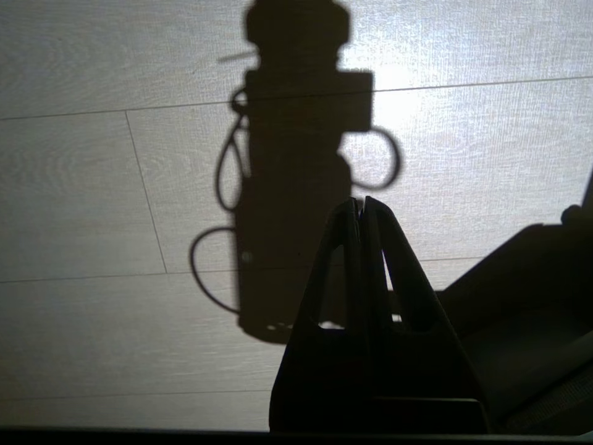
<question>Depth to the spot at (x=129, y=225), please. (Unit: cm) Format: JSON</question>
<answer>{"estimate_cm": 48.4}</answer>
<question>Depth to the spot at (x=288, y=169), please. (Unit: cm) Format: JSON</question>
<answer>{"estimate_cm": 43.9}</answer>
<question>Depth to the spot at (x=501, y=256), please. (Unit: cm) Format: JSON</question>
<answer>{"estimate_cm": 45.6}</answer>
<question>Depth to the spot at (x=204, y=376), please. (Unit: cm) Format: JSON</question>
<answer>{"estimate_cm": 56.6}</answer>
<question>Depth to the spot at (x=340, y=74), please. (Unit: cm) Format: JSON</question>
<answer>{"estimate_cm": 39.8}</answer>
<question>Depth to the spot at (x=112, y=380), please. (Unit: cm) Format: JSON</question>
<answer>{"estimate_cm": 58.9}</answer>
